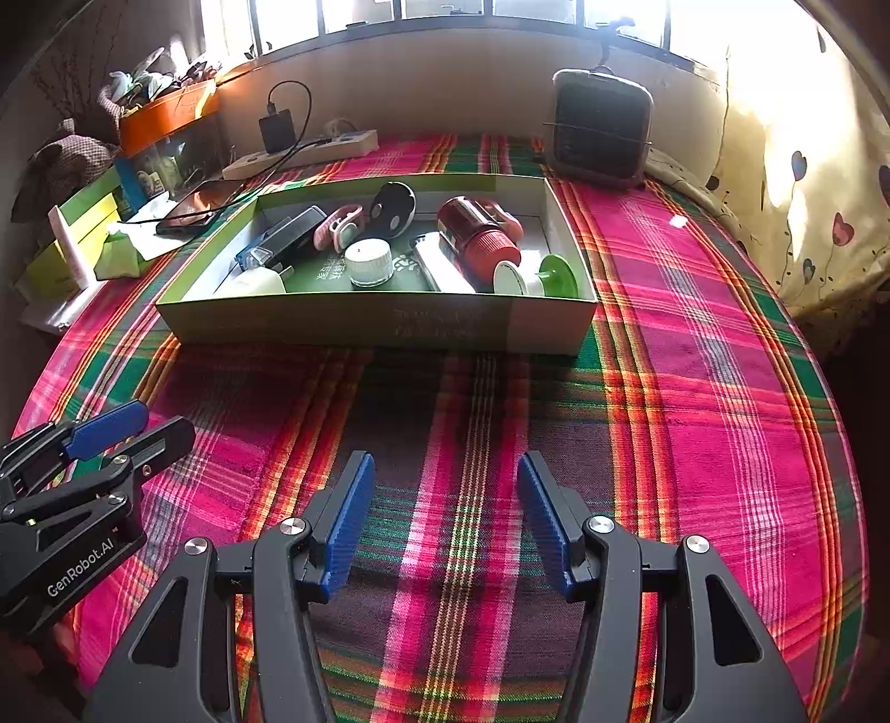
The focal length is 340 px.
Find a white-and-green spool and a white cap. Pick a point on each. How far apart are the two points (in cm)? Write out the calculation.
White-and-green spool: at (534, 278), depth ≈ 15.1 cm
White cap: at (367, 262), depth ≈ 17.9 cm
Difference across the image ≈ 8.6 cm
Depth difference = 17.9 - 15.1 = 2.8 cm
Straight-line distance = √(difference across the image² + depth difference²) = √(8.6² + 2.8²) = 9.0 cm
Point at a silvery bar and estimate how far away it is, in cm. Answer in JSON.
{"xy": [440, 267], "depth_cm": 18.7}
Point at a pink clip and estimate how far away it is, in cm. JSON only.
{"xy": [340, 226], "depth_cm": 21.1}
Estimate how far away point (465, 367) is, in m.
0.156
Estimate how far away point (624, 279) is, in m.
0.197
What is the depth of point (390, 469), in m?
0.127
